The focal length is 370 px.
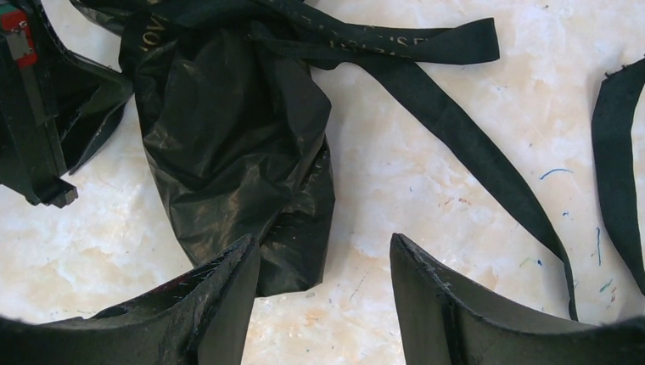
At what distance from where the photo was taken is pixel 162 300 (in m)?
0.082

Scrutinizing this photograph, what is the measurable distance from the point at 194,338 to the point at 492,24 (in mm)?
246

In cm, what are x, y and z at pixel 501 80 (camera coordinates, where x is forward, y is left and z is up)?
(23.6, -11.6, 6.7)

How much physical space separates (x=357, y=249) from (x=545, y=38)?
7.23 inches

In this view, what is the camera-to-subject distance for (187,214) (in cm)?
20.2

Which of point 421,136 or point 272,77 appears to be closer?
point 272,77

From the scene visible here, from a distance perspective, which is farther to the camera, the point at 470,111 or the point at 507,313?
the point at 470,111

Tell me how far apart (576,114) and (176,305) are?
0.258 meters

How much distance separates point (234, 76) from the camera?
0.204 meters

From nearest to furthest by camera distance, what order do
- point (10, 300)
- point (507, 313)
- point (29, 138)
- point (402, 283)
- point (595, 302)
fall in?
point (507, 313) → point (402, 283) → point (29, 138) → point (595, 302) → point (10, 300)

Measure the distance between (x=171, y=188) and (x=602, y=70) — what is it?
0.905 feet

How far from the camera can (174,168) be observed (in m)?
0.200

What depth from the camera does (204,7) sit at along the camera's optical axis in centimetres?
19.6

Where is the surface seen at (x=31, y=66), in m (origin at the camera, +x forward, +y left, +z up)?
(0.136, 0.105, 0.042)

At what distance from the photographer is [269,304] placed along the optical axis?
0.242 metres

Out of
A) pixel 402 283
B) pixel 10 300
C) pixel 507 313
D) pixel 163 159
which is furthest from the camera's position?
pixel 10 300

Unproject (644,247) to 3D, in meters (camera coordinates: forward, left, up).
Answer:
(0.224, -0.206, -0.041)

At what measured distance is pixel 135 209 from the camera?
252 mm

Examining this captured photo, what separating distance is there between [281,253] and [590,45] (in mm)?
237

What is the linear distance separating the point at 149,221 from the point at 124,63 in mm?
102

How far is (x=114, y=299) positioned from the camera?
0.822ft

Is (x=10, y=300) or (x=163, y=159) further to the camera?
(x=10, y=300)

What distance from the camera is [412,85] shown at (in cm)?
23.8
